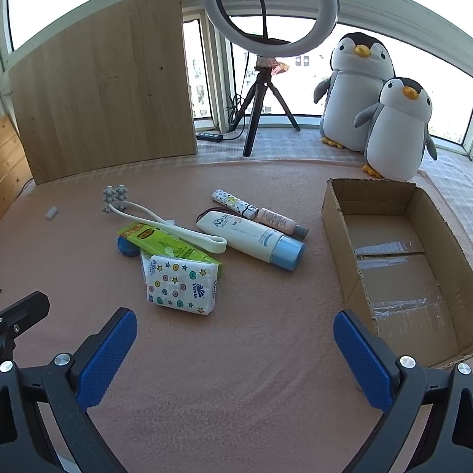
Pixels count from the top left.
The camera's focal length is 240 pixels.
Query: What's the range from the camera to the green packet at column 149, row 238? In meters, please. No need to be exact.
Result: 0.30
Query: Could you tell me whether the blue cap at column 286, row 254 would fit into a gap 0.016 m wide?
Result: no
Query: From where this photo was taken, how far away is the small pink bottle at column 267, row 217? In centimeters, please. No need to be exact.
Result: 32
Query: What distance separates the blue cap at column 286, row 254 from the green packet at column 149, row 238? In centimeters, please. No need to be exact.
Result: 18
